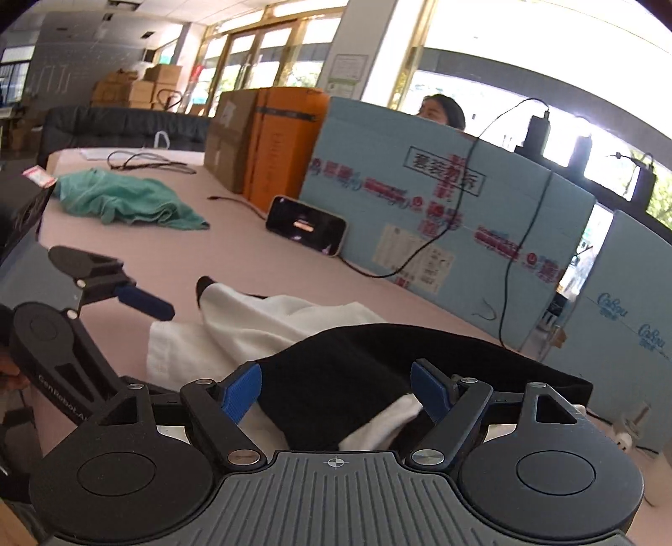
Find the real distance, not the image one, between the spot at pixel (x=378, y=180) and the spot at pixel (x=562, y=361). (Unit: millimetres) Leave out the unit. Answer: 418
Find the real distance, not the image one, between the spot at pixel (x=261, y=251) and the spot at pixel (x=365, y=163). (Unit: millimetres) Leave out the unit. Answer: 227
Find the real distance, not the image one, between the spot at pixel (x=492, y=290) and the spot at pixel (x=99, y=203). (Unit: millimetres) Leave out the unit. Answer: 651
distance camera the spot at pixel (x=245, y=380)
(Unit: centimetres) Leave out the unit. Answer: 10.9
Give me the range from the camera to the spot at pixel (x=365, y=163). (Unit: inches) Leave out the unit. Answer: 19.6
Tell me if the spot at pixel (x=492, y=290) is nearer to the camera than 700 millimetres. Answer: Yes.
